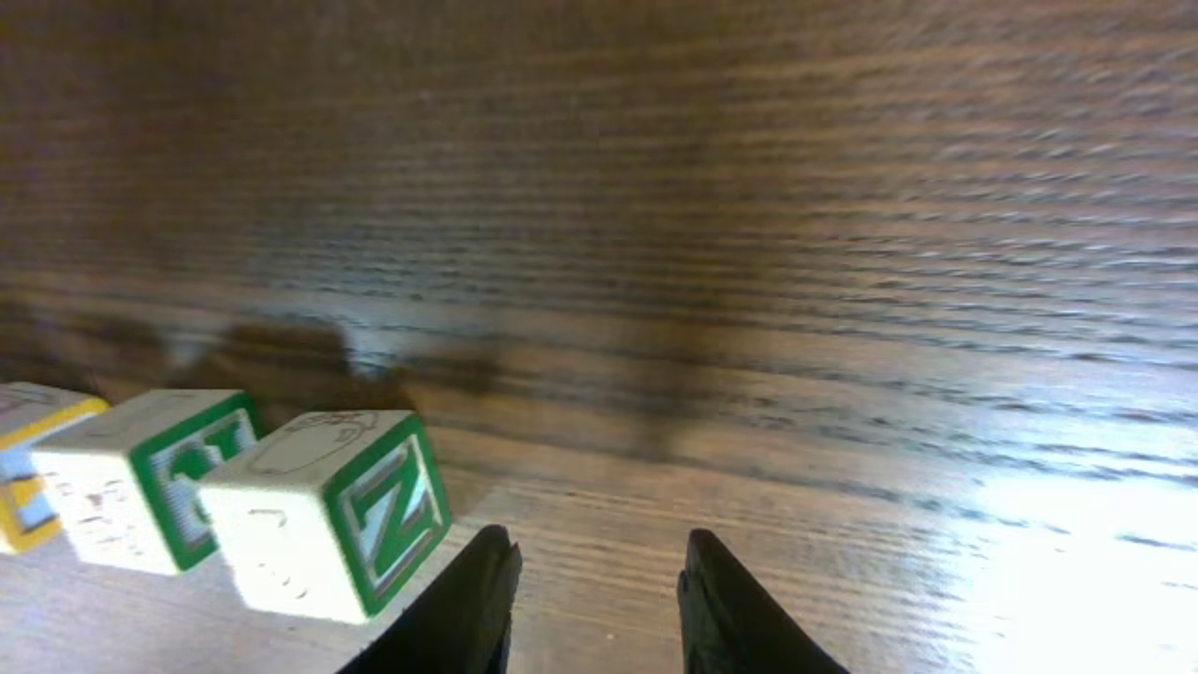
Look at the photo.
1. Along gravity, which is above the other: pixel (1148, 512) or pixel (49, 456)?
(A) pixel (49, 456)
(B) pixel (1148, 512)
A
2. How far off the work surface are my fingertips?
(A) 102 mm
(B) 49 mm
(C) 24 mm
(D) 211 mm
C
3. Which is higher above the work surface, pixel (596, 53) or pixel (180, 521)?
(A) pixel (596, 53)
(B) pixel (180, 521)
B
